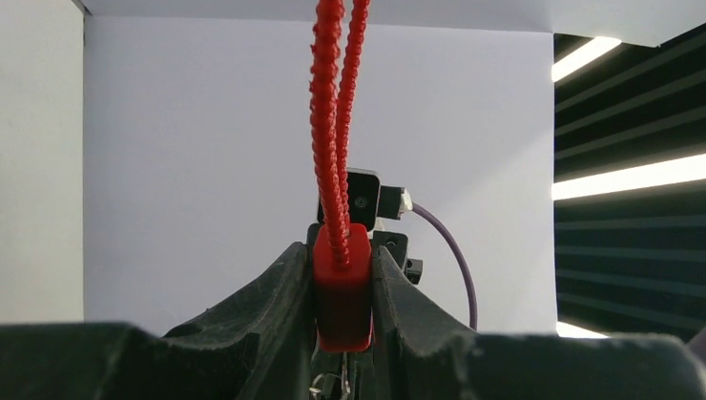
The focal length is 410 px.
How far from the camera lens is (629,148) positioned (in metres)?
2.28

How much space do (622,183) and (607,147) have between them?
317 millimetres

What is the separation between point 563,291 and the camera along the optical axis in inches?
108.44

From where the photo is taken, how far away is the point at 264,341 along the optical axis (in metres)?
0.07

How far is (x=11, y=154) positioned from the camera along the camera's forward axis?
49.8 cm

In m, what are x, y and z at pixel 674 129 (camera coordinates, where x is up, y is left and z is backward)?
(0.351, -1.602, -2.025)

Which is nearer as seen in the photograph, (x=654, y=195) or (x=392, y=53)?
(x=392, y=53)

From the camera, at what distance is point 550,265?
2.983ft

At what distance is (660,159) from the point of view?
2.10 meters

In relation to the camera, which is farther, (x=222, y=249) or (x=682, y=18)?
(x=682, y=18)

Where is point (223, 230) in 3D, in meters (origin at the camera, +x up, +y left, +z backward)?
(-0.057, 0.239, -0.765)

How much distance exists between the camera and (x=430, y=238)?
853 mm

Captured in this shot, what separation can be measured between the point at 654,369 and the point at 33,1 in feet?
2.48

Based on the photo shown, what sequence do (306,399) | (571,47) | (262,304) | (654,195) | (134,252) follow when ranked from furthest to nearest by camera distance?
(571,47)
(654,195)
(134,252)
(306,399)
(262,304)

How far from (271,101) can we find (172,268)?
36.2cm

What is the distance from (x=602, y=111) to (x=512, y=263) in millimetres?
2088

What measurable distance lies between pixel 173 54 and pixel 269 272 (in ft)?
2.62

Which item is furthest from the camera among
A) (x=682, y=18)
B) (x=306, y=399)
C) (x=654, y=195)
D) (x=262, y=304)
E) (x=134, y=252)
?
(x=654, y=195)

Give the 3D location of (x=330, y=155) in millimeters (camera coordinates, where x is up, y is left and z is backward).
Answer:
(11, 5, -99)

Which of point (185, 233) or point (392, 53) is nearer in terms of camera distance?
point (185, 233)

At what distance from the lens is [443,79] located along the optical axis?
866 millimetres

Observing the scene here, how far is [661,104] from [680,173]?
0.41 meters

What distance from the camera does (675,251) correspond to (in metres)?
1.97
